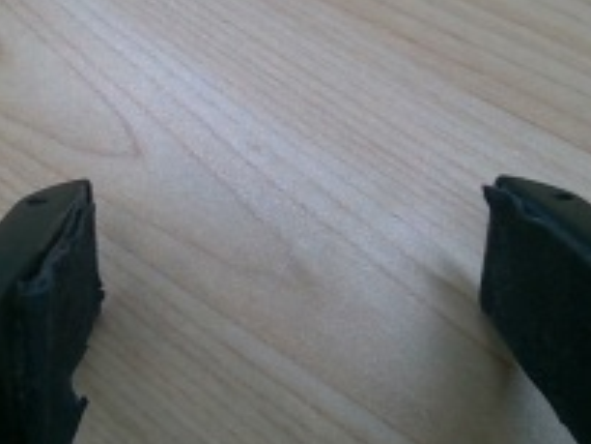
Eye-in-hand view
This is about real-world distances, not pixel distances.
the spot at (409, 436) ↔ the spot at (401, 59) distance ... 75 mm
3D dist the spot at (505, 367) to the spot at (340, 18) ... 79 mm
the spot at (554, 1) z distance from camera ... 144 mm
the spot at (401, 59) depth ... 134 mm
